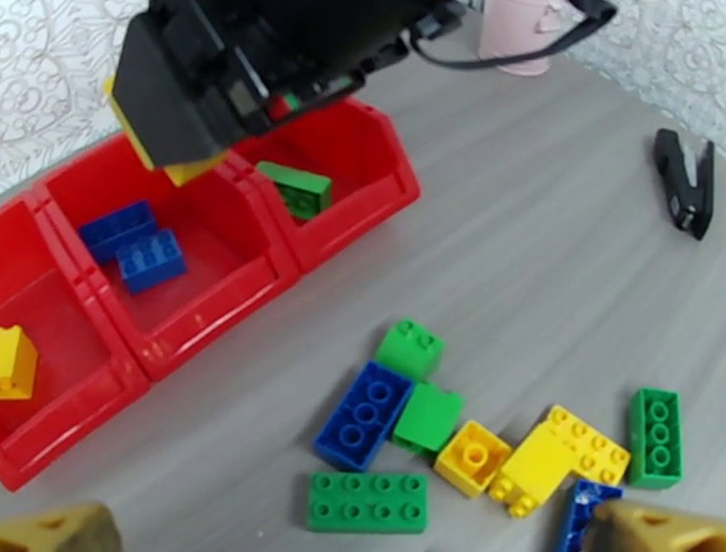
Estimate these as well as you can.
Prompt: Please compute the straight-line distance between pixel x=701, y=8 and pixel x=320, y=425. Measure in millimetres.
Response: 667mm

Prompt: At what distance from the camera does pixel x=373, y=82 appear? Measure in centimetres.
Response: 57.1cm

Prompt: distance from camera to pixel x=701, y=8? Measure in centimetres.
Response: 50.9cm

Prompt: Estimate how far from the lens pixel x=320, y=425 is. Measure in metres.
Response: 0.318m

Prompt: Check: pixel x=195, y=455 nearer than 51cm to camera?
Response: yes

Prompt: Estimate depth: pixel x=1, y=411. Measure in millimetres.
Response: 302mm

